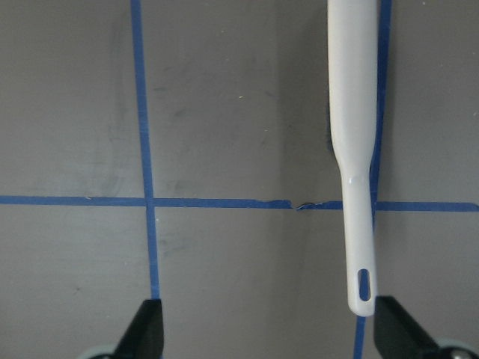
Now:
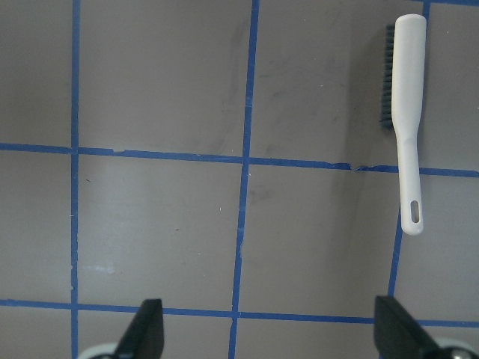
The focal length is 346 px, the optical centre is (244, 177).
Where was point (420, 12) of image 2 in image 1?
out of view
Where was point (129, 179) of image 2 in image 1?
[10, 230]
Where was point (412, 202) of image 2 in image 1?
[361, 271]
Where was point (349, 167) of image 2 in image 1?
[289, 206]
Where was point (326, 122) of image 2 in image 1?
[252, 147]
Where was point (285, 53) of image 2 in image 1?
[185, 55]
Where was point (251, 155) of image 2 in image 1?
[155, 196]
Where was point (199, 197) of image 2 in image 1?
[97, 249]
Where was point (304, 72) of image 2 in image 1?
[214, 81]
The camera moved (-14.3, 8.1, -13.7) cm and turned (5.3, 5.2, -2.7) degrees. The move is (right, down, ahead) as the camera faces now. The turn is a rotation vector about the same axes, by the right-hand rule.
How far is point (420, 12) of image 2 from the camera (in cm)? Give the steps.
Match in image 1: out of view, so can't triangulate
Estimated depth ≈ 48.2 cm
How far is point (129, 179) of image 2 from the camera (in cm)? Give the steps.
Match in image 1: (10, 230)
Lens distortion: small
Without the rotation = (10, 230) rotated by (-5.3, -5.2, 2.7) degrees = (-47, 255)
Shift in x = -47 - 129 = -176 px
Pixels from centre = -47 - 244 = -291 px
Depth = (focal length * move right - pixels from centre * move ahead) / shift = (346 * (-14.3) - (-291) * (-13.7)) / (-176) = (-4947.8 - 3986.7) / (-176) = -8934.5 / (-176) = 50.8 cm
